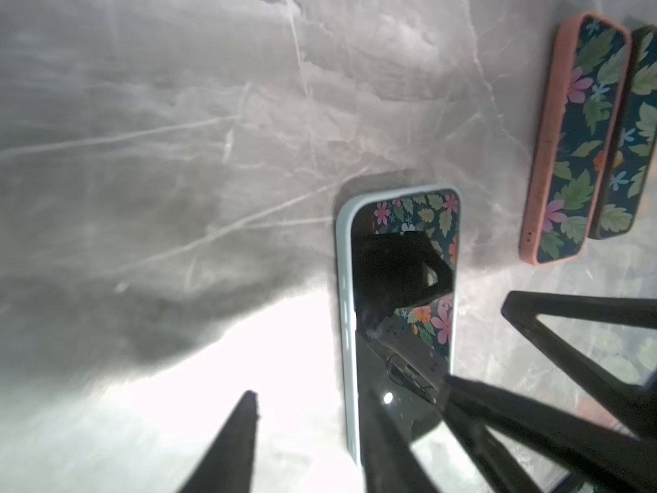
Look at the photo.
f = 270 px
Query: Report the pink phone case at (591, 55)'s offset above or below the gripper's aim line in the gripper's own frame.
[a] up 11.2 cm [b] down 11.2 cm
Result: [a]
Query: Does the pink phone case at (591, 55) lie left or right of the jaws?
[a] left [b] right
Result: [b]
